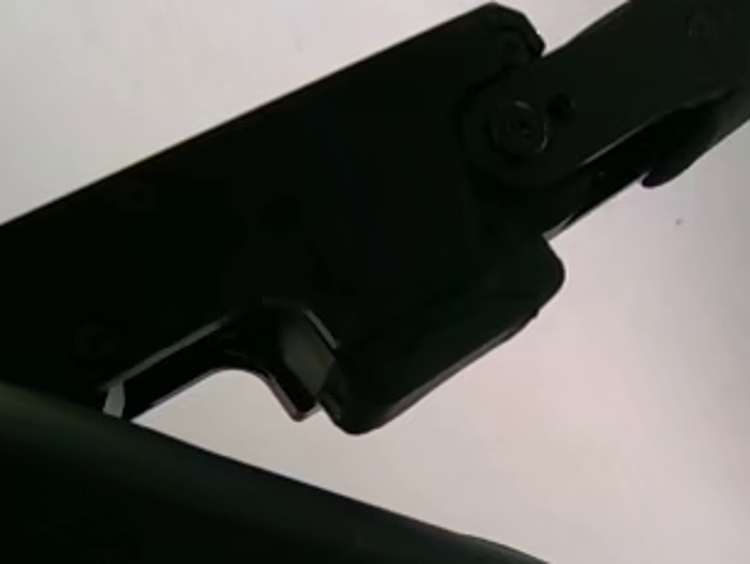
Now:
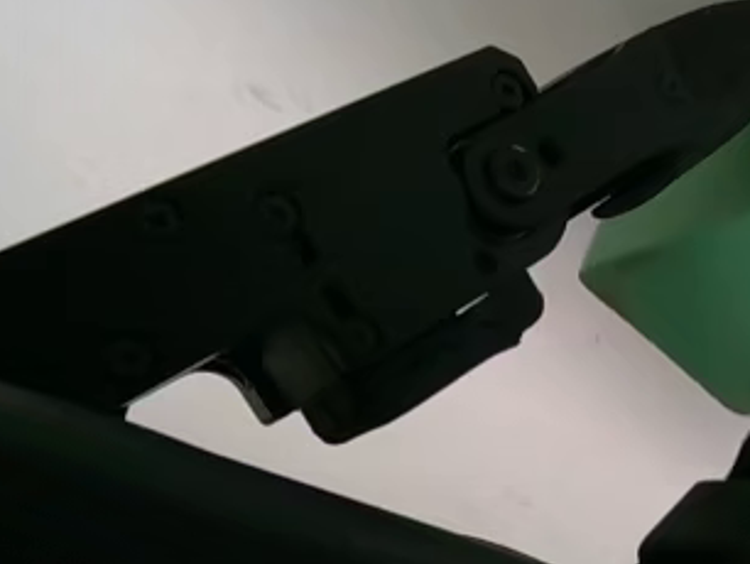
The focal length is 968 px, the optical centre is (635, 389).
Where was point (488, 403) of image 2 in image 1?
[690, 500]
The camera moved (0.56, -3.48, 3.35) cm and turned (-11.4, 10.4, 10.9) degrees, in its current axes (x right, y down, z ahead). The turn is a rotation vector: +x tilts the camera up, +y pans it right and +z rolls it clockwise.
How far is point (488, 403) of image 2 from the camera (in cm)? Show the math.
In image 1: (690, 500)
Lens distortion: small
Without the rotation = (690, 500) rotated by (11.4, -10.4, -10.9) degrees = (516, 312)
Parallax in y = 312 - 403 = -91 px
Pixels from centre = 312 - 389 = -77 px
Depth = (focal length · move down - pixels from centre · move ahead) / parallax = (968 · (-3.48) - (-77) · 3.35) / (-91) = (-3368.64 - (-257.95)) / (-91) = -3110.69 / (-91) = 34.2 cm
